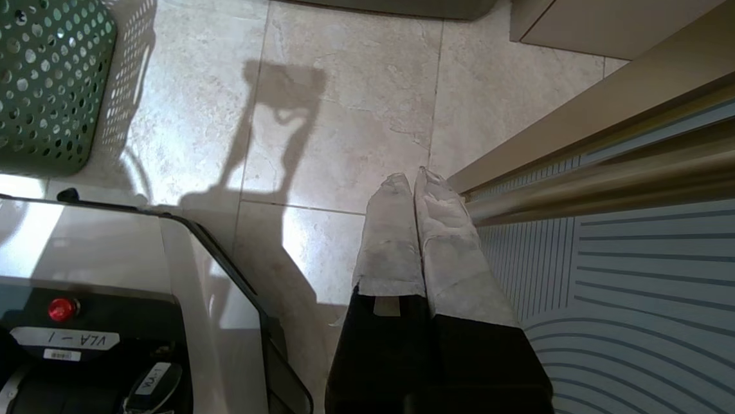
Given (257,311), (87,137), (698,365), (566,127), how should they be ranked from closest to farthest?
(698,365) < (566,127) < (257,311) < (87,137)

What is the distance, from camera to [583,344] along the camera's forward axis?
304mm

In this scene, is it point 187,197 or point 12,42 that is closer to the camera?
point 12,42

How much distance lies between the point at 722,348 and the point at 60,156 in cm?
81.4

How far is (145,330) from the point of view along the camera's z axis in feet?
1.611

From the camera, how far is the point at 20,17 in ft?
1.692

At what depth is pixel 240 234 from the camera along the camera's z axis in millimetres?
746

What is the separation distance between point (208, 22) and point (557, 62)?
0.673m

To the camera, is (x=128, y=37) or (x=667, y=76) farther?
(x=128, y=37)

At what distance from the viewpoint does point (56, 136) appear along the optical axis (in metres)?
0.631

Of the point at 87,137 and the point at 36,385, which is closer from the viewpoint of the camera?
the point at 36,385

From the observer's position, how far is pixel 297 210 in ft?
2.474

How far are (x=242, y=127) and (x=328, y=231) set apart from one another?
0.246 meters

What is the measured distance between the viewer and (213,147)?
29.72 inches

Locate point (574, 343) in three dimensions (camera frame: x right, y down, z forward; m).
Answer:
(0.160, 0.105, 0.315)

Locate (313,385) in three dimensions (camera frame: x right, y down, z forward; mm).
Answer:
(-95, 312, 730)

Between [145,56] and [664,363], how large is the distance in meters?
0.863

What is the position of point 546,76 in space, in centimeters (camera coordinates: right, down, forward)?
(35.0, -25.5, 79.4)

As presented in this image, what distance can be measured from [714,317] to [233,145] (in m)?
0.715

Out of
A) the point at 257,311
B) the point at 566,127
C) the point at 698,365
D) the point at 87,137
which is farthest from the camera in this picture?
the point at 87,137

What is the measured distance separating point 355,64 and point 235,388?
577 mm

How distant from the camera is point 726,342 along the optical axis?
193 mm

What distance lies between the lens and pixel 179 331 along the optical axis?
494mm
